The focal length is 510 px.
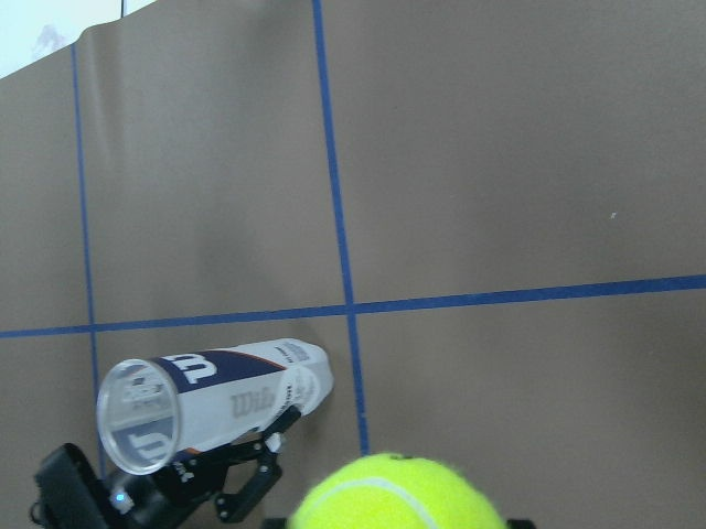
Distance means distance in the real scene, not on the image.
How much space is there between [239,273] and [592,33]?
40.8 centimetres

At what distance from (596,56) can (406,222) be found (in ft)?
0.668

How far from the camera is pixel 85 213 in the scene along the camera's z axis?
70.1 cm

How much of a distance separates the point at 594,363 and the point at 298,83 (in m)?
0.389

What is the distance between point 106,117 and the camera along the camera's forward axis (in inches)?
26.80

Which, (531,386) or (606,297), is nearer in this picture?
(606,297)

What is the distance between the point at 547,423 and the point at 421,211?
21.0 centimetres

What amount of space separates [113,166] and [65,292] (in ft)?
0.644

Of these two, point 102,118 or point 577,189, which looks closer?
point 577,189

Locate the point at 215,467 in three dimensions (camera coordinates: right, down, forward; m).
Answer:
(-0.121, 0.181, 0.448)

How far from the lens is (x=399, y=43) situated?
1.579 ft

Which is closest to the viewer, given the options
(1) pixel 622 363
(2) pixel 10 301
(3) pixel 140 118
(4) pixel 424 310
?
(1) pixel 622 363

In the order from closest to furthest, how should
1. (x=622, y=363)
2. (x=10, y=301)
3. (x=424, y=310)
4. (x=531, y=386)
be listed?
(x=622, y=363) < (x=531, y=386) < (x=424, y=310) < (x=10, y=301)

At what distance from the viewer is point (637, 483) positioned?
386 mm

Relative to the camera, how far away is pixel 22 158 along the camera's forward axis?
30.41 inches

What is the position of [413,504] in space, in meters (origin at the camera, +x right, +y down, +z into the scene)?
(0.015, 0.061, 0.128)

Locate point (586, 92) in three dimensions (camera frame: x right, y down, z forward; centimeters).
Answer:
(18.6, -13.6, 40.5)

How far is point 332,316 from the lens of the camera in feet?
1.683

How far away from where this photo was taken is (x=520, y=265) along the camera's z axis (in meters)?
0.428

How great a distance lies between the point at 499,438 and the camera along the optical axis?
43.4 centimetres

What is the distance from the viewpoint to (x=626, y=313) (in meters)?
0.390

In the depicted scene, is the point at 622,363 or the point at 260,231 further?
the point at 260,231

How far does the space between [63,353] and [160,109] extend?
37.3cm
